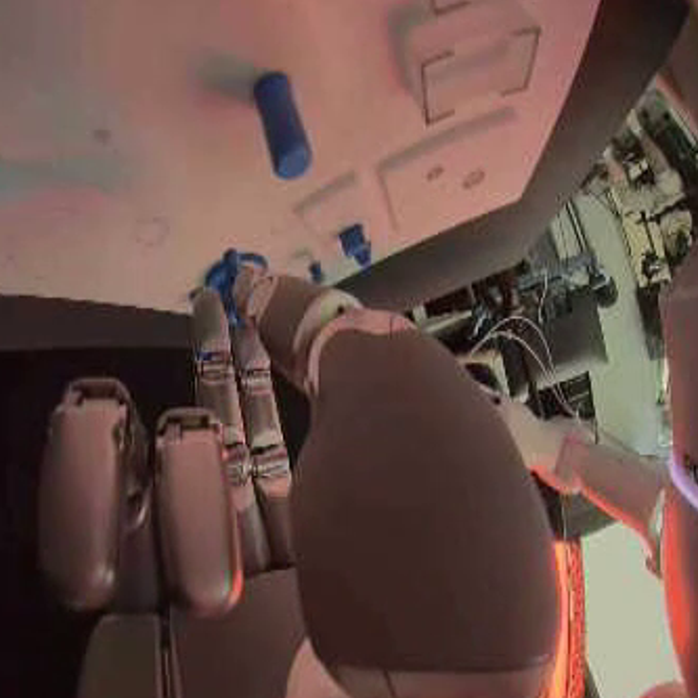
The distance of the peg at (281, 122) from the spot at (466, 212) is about 269 mm.
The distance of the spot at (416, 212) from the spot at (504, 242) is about 289 mm.
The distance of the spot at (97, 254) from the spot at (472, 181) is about 307 mm.
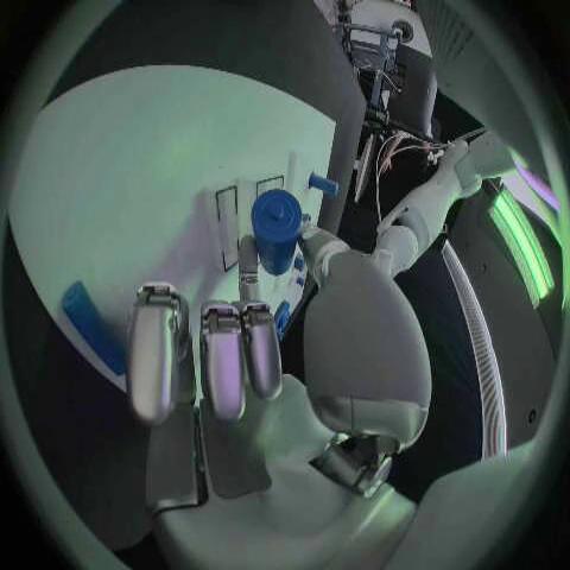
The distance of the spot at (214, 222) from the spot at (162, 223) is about 38 mm.
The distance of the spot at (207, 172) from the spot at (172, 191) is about 27 mm.
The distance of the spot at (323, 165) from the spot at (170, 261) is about 274 mm.
